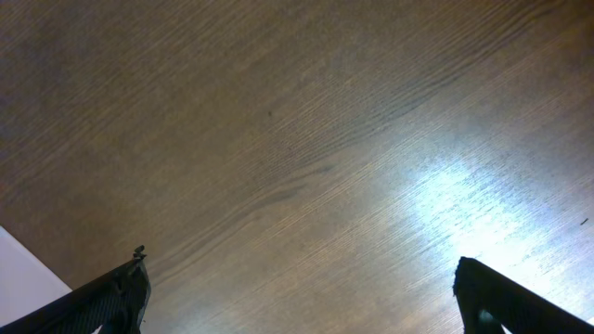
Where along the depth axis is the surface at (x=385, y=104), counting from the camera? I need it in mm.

315 millimeters

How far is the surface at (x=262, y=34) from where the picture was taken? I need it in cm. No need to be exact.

29 centimeters

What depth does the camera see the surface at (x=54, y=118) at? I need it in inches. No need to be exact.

12 inches

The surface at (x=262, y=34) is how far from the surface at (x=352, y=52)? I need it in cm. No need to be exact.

9 centimeters

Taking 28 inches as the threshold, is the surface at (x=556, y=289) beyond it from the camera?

no

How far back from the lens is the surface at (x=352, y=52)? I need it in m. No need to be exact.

0.30 meters

